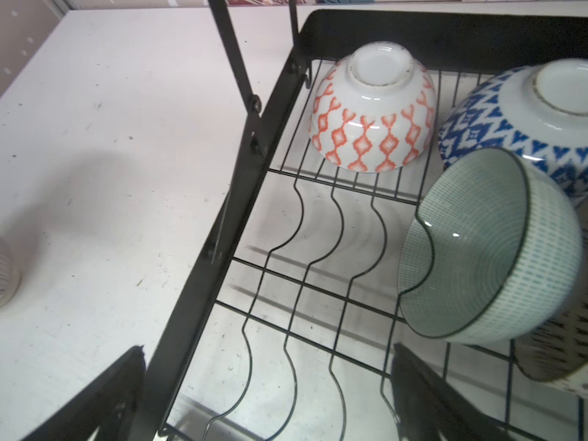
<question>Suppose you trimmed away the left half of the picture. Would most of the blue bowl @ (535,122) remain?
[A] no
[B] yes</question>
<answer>B</answer>
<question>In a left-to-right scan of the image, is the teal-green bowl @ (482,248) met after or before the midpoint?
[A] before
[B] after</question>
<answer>B</answer>
